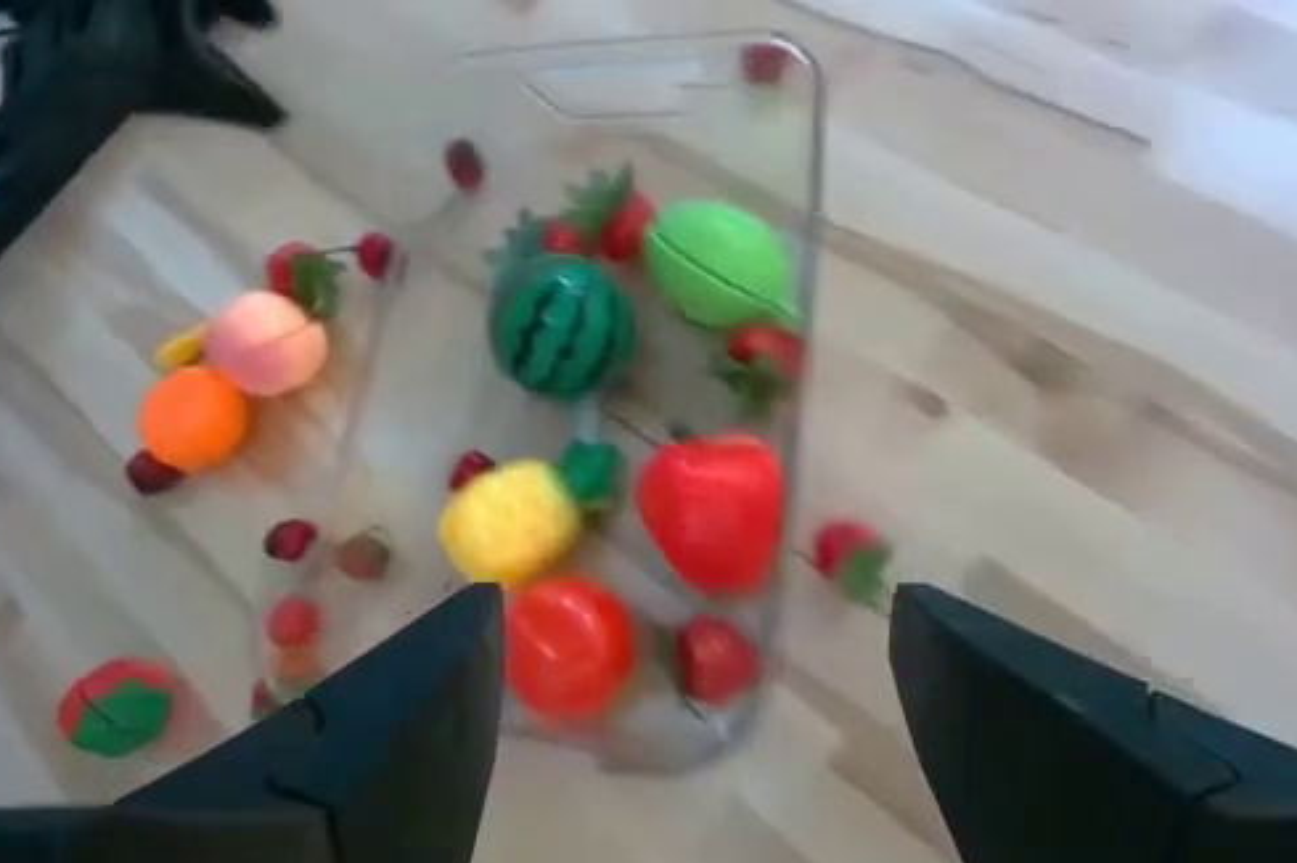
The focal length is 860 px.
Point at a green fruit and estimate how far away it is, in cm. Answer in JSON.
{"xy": [715, 255], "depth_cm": 35.0}
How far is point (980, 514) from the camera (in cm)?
33.5
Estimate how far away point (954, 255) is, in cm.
37.1
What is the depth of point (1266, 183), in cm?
34.5
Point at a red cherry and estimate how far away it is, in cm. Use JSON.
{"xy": [374, 250], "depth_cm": 44.5}
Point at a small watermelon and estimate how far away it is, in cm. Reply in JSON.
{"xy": [565, 326], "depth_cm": 34.7}
